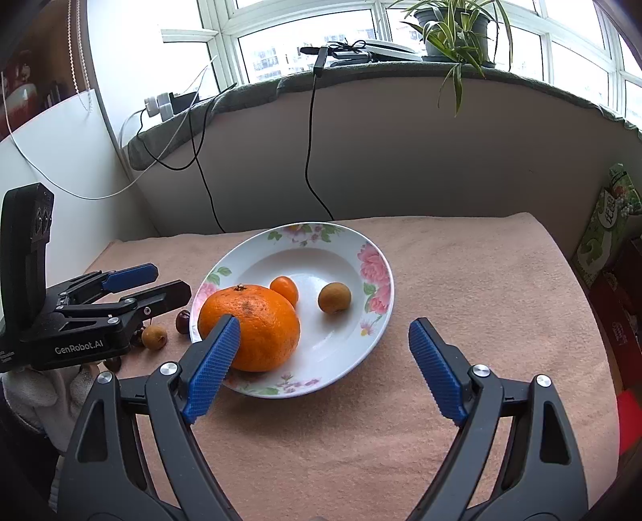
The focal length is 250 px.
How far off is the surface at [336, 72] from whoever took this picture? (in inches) Approx. 11.7 inches
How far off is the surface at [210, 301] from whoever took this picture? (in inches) Approx. 6.0 inches
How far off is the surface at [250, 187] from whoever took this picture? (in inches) Approx. 17.5 inches
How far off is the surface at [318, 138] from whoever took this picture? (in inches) Approx. 14.6 inches
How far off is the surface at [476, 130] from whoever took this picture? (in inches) Approx. 12.4 inches
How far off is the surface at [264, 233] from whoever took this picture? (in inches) Approx. 10.4 inches
